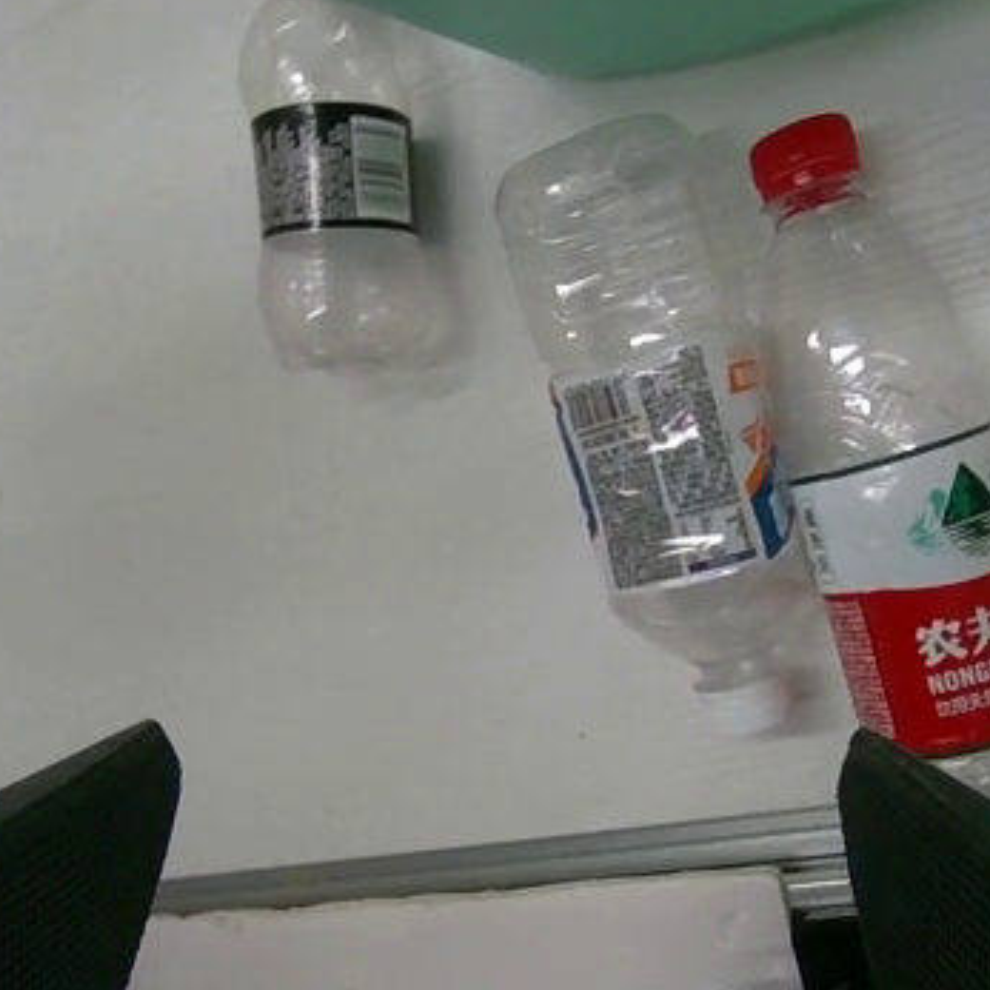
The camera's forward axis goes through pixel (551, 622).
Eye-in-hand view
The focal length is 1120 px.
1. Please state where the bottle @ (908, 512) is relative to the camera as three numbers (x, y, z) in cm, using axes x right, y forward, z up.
(10.2, 32.0, 3.2)
